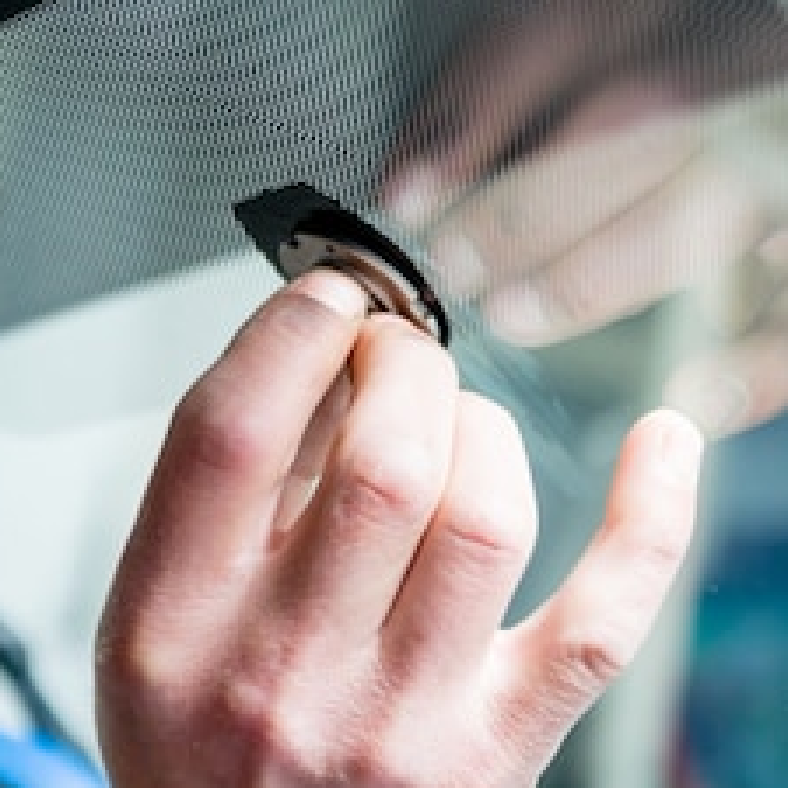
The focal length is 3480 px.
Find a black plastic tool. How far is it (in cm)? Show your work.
Pixel: (344, 250)
Edge pixels: (239, 201), (450, 320)
Apparent size = sqrt((450 - 239)**2 + (320 - 201)**2) = 242 px
True size ~ 4.8 cm
Distance = focal length * true size / apparent size = 3480 * 4.8 / 242 = 69.0 cm
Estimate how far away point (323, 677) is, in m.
0.663
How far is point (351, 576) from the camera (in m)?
0.655
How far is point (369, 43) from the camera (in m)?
0.650
